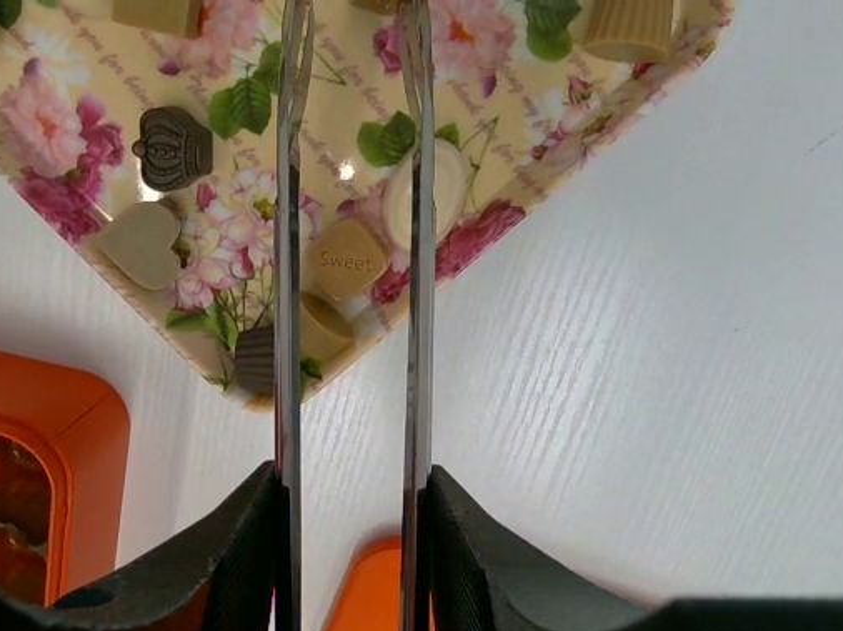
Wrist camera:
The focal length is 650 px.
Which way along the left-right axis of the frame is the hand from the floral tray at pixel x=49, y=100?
Right.

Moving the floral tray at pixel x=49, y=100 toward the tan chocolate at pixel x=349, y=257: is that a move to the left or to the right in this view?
Right.

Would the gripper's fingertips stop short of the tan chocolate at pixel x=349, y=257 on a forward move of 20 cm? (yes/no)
No.

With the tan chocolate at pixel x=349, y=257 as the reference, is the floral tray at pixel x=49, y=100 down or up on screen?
Up.

